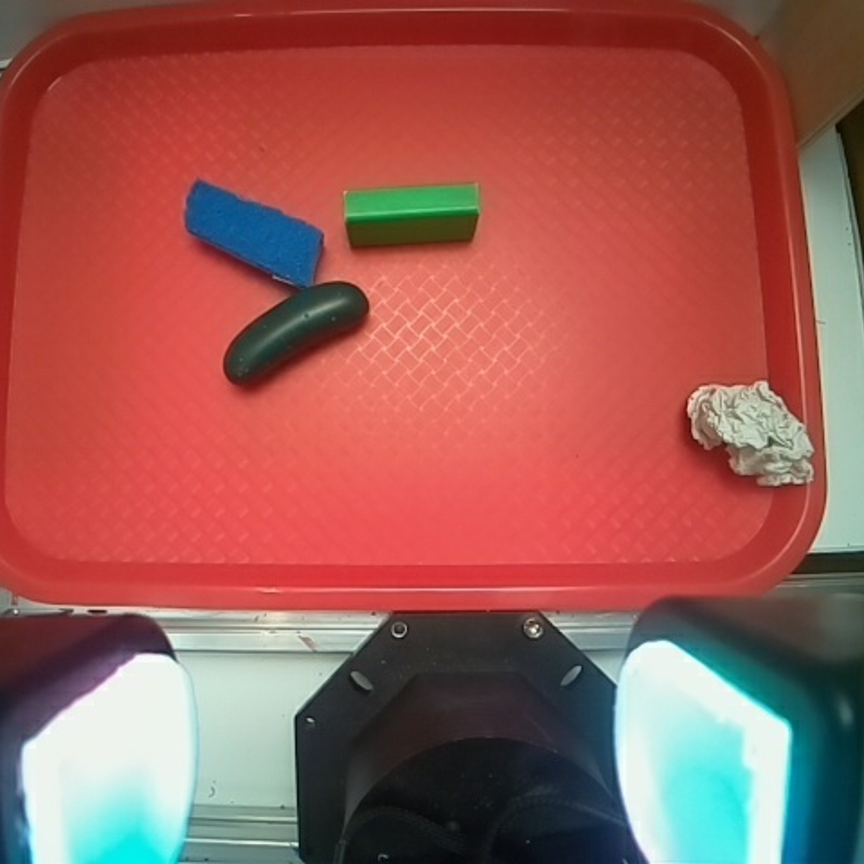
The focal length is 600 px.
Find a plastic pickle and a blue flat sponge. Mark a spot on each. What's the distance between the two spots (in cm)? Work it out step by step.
Plastic pickle: at (294, 333), depth ≈ 26.4 cm
Blue flat sponge: at (251, 229), depth ≈ 26.7 cm
Difference in the image plane ≈ 5.3 cm
Depth difference = 26.7 - 26.4 = 0.3 cm
Total distance = sqrt(difference in the image plane^2 + depth difference^2) = sqrt(5.3^2 + 0.3^2) = 5.3 cm
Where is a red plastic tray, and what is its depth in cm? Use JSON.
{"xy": [373, 522], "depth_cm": 27.9}
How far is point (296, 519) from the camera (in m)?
0.280
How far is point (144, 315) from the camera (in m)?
0.287
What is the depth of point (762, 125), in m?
0.283
